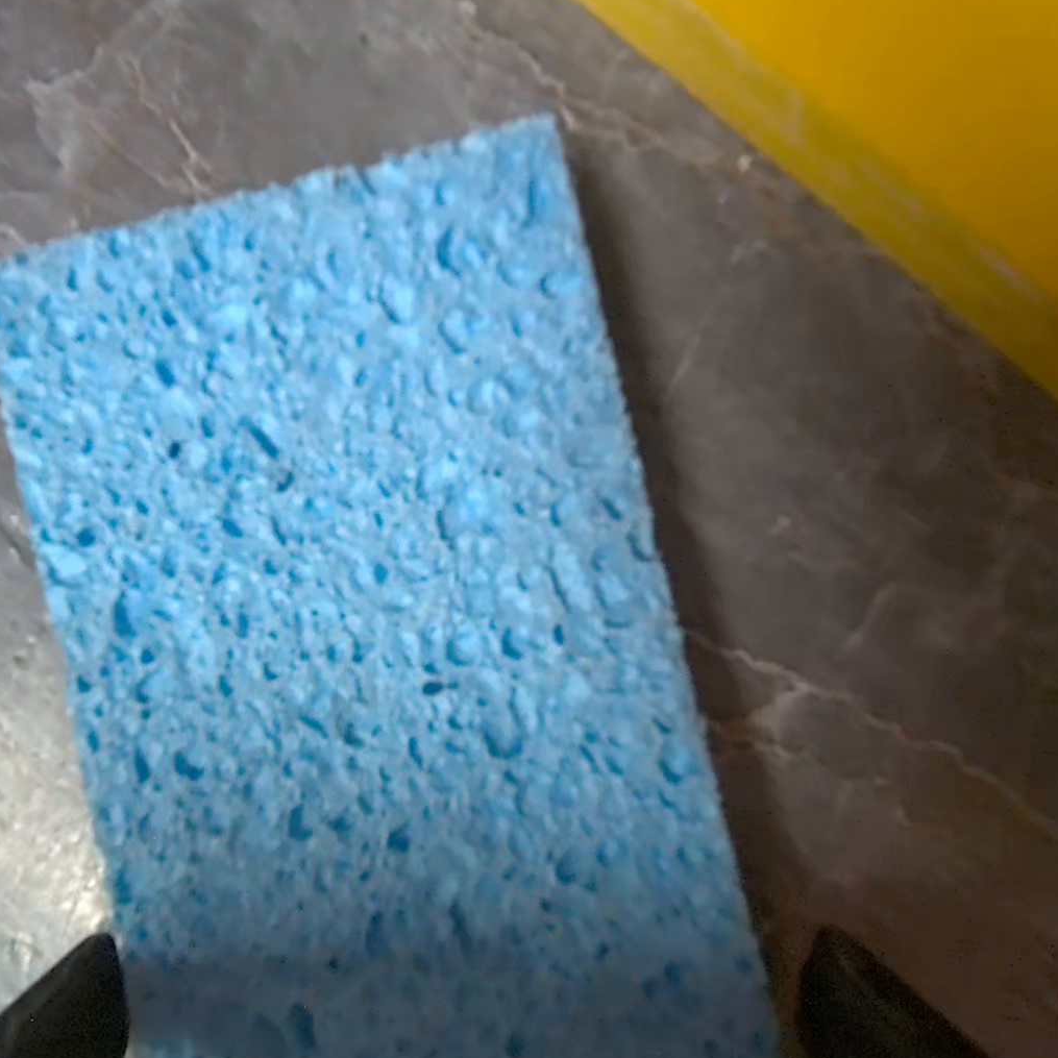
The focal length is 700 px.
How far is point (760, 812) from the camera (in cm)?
10.2
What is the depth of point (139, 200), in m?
0.10
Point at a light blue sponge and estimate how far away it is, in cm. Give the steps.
Position in the image: (452, 994)
Opposite edges: (83, 763), (674, 619)
Span in pixels = sqrt((674 - 83)**2 + (763 - 619)**2) = 608 px
True span ~ 7.4 cm
Depth = focal length * true span / span in pixels = 700 * 7.4 / 608 = 8.5 cm
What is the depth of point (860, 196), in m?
0.10
